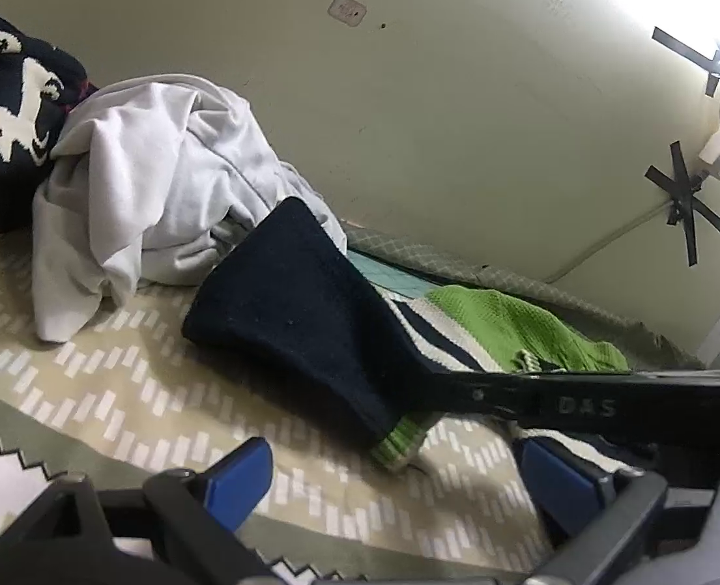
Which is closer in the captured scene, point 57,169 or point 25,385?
point 25,385

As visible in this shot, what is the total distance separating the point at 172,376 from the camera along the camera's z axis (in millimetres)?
189

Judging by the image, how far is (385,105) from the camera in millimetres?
470

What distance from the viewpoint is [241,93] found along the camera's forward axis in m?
0.444

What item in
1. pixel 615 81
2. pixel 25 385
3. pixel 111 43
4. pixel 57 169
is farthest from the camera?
pixel 615 81

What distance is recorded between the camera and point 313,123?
46.6 centimetres

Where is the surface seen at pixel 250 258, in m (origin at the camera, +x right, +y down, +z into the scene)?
(-0.051, -0.016, 0.225)

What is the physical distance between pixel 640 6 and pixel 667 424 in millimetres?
550

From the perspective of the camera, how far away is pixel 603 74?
478mm

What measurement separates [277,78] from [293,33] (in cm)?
4.8

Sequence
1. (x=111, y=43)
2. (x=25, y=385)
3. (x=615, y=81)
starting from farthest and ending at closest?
1. (x=615, y=81)
2. (x=111, y=43)
3. (x=25, y=385)

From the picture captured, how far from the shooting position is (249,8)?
16.25 inches

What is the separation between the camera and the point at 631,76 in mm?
481

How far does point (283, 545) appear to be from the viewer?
0.142 meters

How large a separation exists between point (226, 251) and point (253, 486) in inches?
6.40

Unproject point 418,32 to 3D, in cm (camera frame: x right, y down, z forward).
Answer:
(5.4, -26.4, 44.4)

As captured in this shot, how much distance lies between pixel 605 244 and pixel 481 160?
0.693 feet

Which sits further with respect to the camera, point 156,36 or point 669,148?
point 669,148

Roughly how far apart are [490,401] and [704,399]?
8.2 cm

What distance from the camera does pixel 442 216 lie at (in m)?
0.527

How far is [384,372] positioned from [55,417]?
14.6cm

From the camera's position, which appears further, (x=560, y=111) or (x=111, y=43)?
(x=560, y=111)

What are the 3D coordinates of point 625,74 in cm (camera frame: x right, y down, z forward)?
(30.8, -26.7, 47.9)
